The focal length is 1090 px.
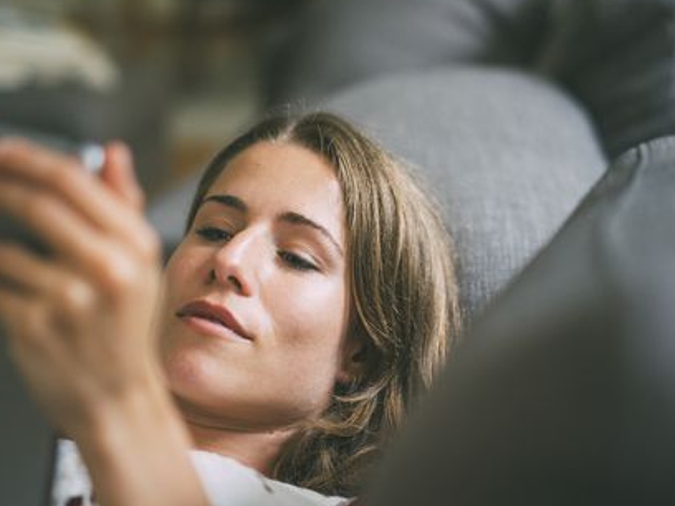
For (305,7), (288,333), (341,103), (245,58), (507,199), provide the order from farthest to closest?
(245,58) → (305,7) → (341,103) → (507,199) → (288,333)

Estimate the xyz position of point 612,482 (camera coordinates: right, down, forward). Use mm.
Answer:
(113, 94, 453)

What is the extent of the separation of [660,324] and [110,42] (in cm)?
693

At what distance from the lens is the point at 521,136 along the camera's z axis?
1335mm

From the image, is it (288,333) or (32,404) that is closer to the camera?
(32,404)

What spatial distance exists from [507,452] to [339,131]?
60cm

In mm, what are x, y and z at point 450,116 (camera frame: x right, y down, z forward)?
(139, -168, 1353)

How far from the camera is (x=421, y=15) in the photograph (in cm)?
219

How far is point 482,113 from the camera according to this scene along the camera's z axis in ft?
4.54

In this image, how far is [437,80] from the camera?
1502mm

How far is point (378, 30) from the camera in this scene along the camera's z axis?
220cm

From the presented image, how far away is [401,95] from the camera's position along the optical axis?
1.42 metres

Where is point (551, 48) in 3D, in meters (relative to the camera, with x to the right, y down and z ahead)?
(0.34, -0.32, 1.75)

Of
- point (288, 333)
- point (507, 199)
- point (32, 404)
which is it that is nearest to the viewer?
point (32, 404)

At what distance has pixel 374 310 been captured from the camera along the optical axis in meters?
0.97

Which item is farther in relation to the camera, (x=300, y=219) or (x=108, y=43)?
(x=108, y=43)

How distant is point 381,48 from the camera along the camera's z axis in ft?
7.10

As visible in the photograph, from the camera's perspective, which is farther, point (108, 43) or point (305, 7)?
point (108, 43)

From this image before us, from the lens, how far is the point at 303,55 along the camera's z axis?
2284 millimetres

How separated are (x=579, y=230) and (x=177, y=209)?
105cm

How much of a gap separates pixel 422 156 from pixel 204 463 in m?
0.55

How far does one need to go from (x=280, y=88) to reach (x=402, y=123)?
1.06 metres

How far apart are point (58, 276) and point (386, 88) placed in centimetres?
101
